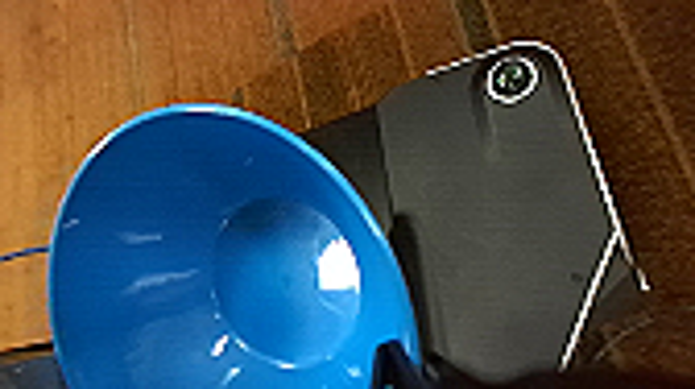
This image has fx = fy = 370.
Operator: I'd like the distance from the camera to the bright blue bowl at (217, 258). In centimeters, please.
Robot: 19.9
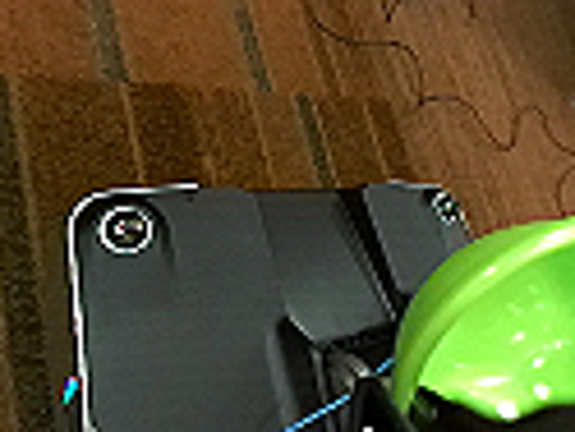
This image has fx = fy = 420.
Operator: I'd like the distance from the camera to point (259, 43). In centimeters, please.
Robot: 106.4
